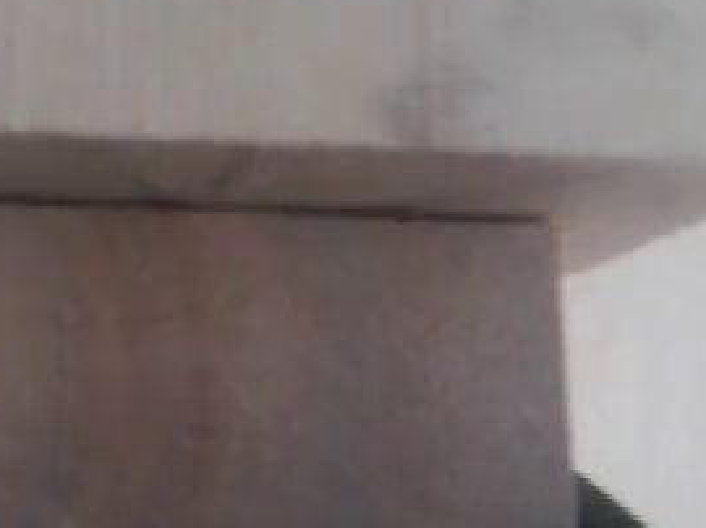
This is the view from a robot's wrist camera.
Say how far pixel (696, 482) is from pixel (668, 304). Use metres. -> approx. 0.022 meters
Quick check: how far is pixel (244, 50) from pixel (132, 58)? Use metres. -> approx. 0.007 meters
Give the range difference of pixel (696, 482) relative to pixel (132, 58). Use metres. -> approx. 0.095 meters
Roughly how far is pixel (171, 35) from pixel (500, 422) in the actual scene? Use metres. -> approx. 0.037 meters
How far away from the viewer does pixel (244, 50) sit? Use metres. -> approx. 0.078 meters
i need the depth for pixel (288, 111)
Use metres. -> approx. 0.078 meters
